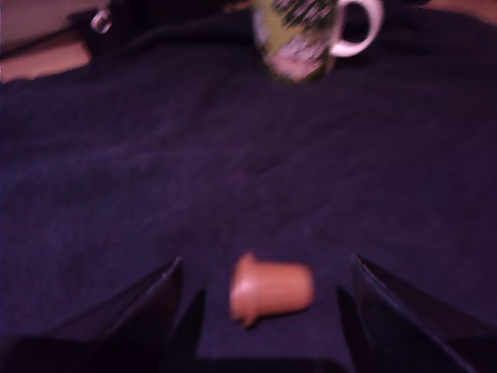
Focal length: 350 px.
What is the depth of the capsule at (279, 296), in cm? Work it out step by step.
Real span: about 3.8 cm
Opposite edges: (230, 286), (310, 303)
Span in pixels = sqrt((310 - 230)^2 + (303 - 286)^2) = 82 px
Depth = focal length * real span / span in pixels = 350 * 3.8 / 82 = 16.2 cm
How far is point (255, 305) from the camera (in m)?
0.150
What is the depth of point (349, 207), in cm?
20.7
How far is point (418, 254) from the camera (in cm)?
18.2
